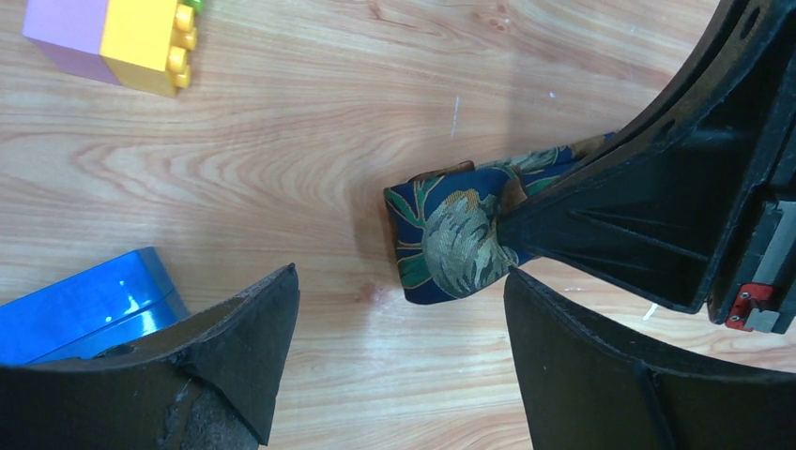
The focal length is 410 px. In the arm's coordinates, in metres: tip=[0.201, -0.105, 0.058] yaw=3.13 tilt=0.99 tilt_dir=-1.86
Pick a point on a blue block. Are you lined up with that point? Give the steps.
Blue block: at (117, 302)
Spot straight below the gripper: (359, 267)
Error right in the picture ≈ -0.093 m
Error up in the picture ≈ -0.009 m
Picture right, in the arm's axes = (cos(yaw), sin(yaw)) = (cos(3.13), sin(3.13)) = (-1.000, 0.012)
Picture up, in the arm's axes = (-sin(yaw), cos(yaw)) = (-0.012, -1.000)
Move = error right × picture right + error up × picture up = -0.093 × (-1.000, 0.012) + (-0.009) × (-0.012, -1.000) = (0.093, 0.008) m
Target = tip + move = (0.201, -0.105) + (0.093, 0.008) = (0.294, -0.097) m
Length of the move = √(0.093² + 0.008²) = 0.093 m
Lined up (within 0.02 m)? 0.093 ≥ 0.02, so no
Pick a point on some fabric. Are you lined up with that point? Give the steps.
Fabric: at (446, 206)
Spot straight below the gripper: (359, 267)
Error right in the picture ≈ 0.021 m
Error up in the picture ≈ 0.027 m
Picture right, in the arm's axes = (cos(yaw), sin(yaw)) = (cos(3.13), sin(3.13)) = (-1.000, 0.012)
Picture up, in the arm's axes = (-sin(yaw), cos(yaw)) = (-0.012, -1.000)
Move = error right × picture right + error up × picture up = 0.021 × (-1.000, 0.012) + 0.027 × (-0.012, -1.000) = (-0.021, -0.027) m
Target = tip + move = (0.201, -0.105) + (-0.021, -0.027) = (0.180, -0.132) m
Length of the move = √((-0.021)² + (-0.027)²) = 0.034 m
Lined up (within 0.02 m)? 0.034 ≥ 0.02, so no
